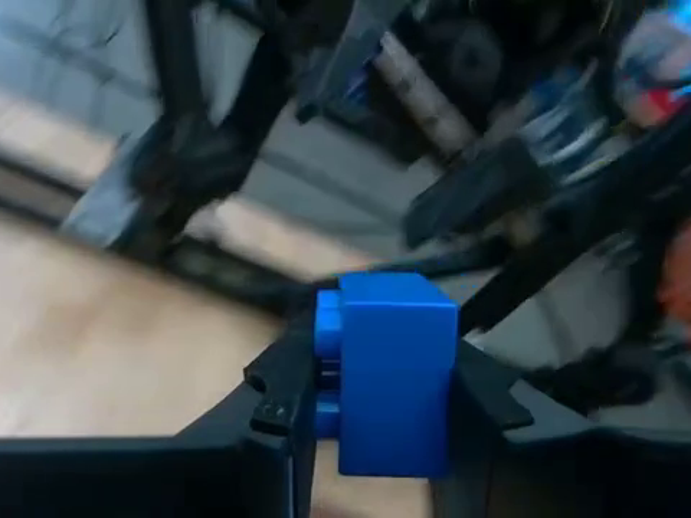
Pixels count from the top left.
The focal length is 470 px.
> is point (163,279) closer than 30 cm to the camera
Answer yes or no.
no
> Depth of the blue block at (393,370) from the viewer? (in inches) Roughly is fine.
3 in
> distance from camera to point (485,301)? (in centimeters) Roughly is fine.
51 cm
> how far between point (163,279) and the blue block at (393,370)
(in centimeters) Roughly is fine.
47 cm
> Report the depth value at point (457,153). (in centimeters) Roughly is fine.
21 cm
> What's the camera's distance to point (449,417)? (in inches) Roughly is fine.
3 in
